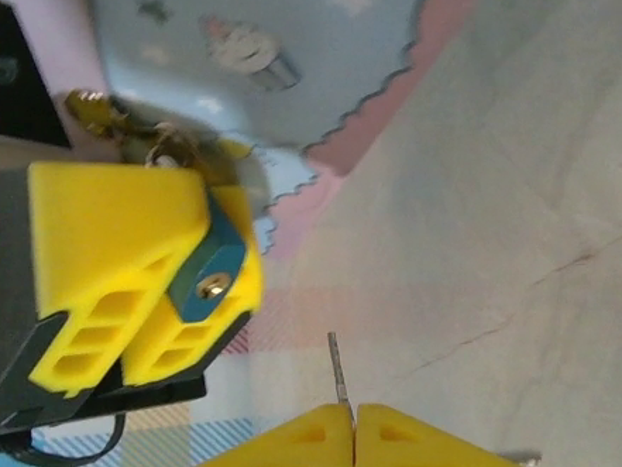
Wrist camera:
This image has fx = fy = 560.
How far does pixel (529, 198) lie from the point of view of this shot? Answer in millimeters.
144
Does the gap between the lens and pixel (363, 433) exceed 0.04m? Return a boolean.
True
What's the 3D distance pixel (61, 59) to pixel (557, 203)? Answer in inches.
4.6
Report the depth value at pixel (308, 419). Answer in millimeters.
84
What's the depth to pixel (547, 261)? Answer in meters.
0.137
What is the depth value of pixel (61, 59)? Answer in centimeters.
11.7
